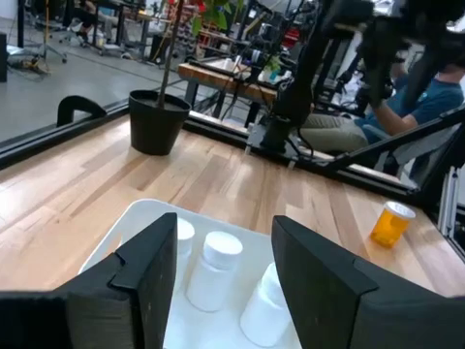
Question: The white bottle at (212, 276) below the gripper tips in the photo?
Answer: Yes.

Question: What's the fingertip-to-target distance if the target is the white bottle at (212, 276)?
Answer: 20.0 cm.

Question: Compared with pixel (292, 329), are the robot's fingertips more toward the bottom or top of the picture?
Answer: Top.

